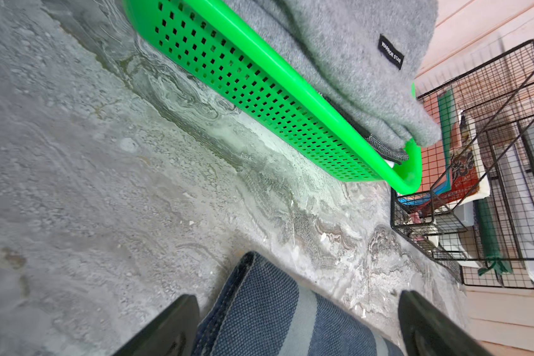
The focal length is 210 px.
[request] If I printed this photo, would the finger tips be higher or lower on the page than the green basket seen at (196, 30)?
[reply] Lower
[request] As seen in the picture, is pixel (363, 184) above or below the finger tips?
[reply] Above
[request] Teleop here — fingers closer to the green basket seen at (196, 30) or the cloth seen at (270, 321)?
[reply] The cloth
